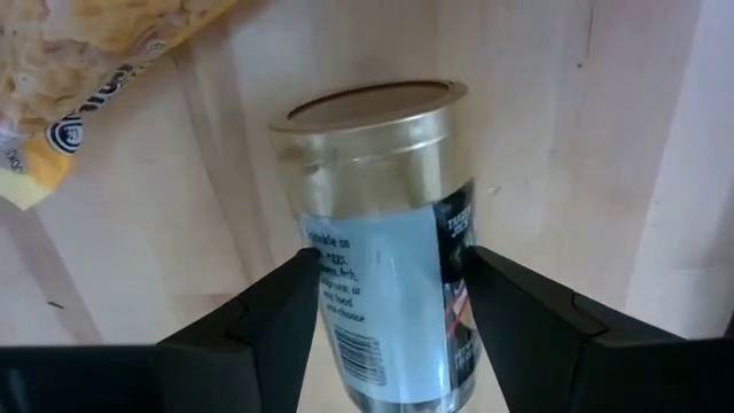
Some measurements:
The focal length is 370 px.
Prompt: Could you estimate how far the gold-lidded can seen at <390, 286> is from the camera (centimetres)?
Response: Its depth is about 10.2 cm.

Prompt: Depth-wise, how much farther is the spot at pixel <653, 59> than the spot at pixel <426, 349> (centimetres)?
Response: Around 2.4 cm deeper.

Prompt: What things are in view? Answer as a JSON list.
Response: ["jar with gold lid", "yellow bag", "black gripper fingers"]

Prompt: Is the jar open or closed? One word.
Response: Closed

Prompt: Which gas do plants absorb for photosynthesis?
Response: Carbon dioxide

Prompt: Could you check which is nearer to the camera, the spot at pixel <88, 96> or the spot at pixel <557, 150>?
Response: The spot at pixel <88, 96> is closer.

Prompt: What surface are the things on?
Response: A light wooden surface

